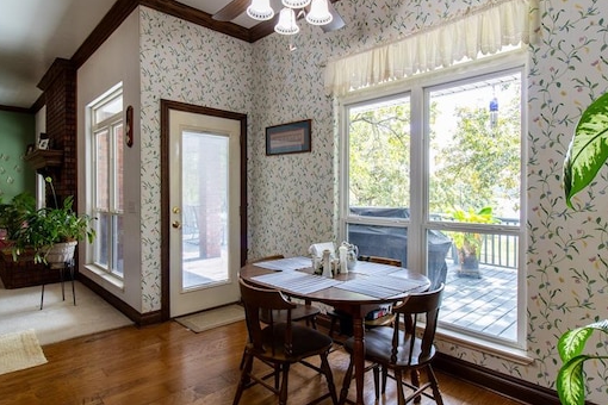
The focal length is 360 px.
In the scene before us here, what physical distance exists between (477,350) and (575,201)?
106 centimetres

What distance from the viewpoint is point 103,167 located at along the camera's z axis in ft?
14.6

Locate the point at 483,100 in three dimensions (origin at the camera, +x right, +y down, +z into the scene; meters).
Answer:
(1.17, -0.66, 2.38)

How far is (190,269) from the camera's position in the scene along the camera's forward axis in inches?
142

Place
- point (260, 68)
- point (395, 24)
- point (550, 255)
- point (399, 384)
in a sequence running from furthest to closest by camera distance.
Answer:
point (260, 68) → point (395, 24) → point (550, 255) → point (399, 384)

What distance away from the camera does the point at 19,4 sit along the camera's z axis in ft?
11.1

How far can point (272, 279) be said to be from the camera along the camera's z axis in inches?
82.7

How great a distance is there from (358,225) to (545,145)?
4.91ft

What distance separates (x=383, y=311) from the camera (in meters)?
2.49

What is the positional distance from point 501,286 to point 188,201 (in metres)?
2.75

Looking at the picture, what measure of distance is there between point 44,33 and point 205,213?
273cm

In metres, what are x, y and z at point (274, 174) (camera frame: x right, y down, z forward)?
(-0.30, -0.29, 3.75)

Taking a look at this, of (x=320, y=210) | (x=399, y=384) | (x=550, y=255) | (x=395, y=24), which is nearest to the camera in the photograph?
(x=399, y=384)

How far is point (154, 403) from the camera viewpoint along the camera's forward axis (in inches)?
81.8

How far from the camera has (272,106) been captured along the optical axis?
3.76m

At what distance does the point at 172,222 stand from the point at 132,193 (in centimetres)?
44

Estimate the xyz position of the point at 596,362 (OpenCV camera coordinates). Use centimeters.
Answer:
(151, 83, 189)

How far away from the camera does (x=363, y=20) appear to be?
2906mm

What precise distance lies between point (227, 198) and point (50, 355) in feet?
6.49

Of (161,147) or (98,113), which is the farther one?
(98,113)

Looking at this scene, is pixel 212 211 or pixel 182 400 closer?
pixel 182 400

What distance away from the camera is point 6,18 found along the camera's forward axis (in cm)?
365

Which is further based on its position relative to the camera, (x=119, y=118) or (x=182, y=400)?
(x=119, y=118)
